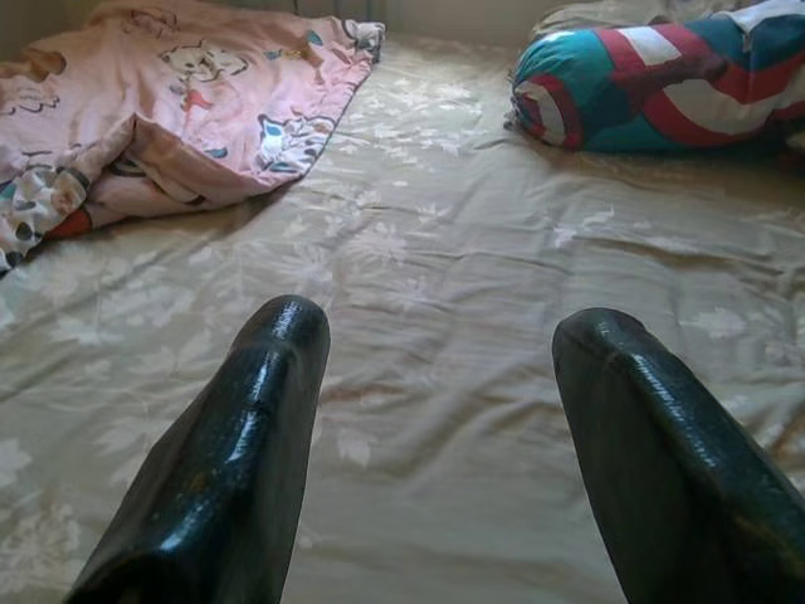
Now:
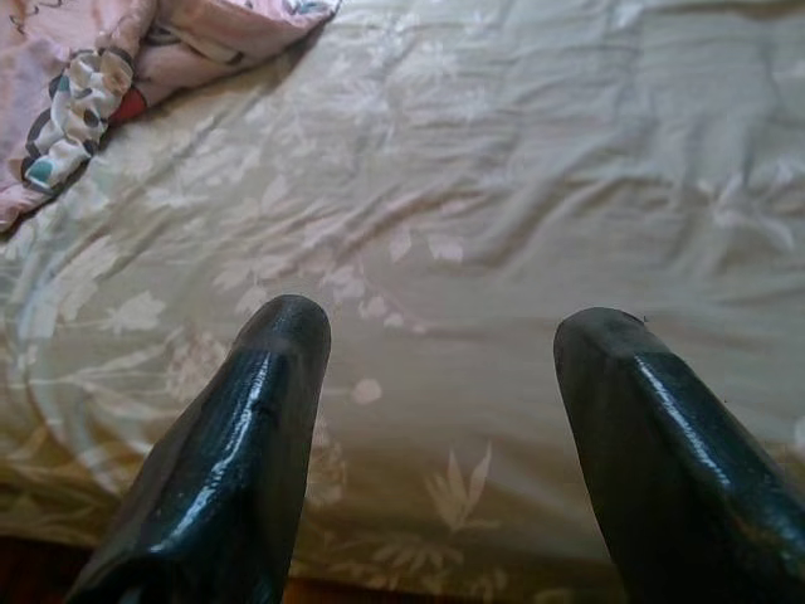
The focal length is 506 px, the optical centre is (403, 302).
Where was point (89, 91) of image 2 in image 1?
[33, 204]
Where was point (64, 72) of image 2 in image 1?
[14, 179]
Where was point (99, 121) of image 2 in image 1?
[33, 235]
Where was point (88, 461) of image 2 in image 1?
out of view
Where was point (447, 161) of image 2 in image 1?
[375, 349]
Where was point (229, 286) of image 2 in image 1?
[113, 448]
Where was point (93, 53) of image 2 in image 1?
[51, 169]
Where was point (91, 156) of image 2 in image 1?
[11, 268]
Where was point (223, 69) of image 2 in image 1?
[180, 208]
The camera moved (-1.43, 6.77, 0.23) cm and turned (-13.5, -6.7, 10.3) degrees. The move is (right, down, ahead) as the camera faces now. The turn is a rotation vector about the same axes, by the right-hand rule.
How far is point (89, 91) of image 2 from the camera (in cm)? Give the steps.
Same point in image 1: (33, 204)
Lens distortion: small
Without the rotation = (33, 204) rotated by (13.5, 6.7, -10.3) degrees = (78, 150)
Disparity in y = 150 - 91 = 59 px
Pixels from centre = 150 - 302 = -152 px
Depth = (focal length * move down - pixels from centre * move ahead) / disparity = (506 * 6.77 - (-152) * 0.23) / 59 = (3425.62 - (-34.96)) / 59 = 3460.58 / 59 = 58.7 cm
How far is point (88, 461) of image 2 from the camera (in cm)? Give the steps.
Same point in image 1: out of view, so can't triangulate
Estimated depth ≈ 39.3 cm
